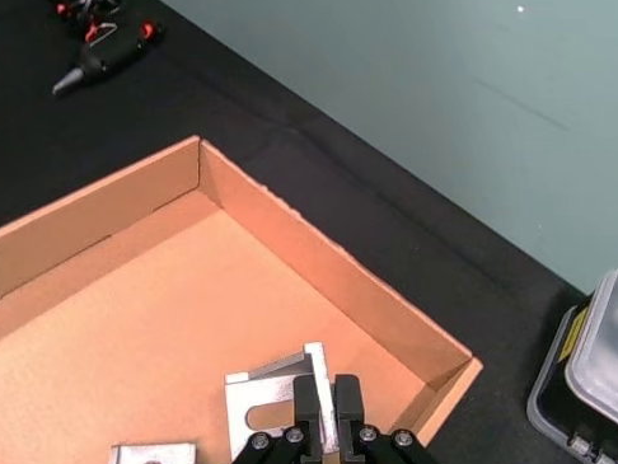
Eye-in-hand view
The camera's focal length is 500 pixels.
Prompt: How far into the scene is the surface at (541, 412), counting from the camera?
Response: 10 inches from the camera.

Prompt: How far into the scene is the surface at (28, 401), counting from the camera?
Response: 9 inches from the camera.

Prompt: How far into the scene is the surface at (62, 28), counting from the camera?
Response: 16 inches from the camera.

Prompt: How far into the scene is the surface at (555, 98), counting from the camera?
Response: 21 inches from the camera.

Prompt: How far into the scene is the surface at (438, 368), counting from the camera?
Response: 10 inches from the camera.

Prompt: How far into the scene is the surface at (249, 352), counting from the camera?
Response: 10 inches from the camera.

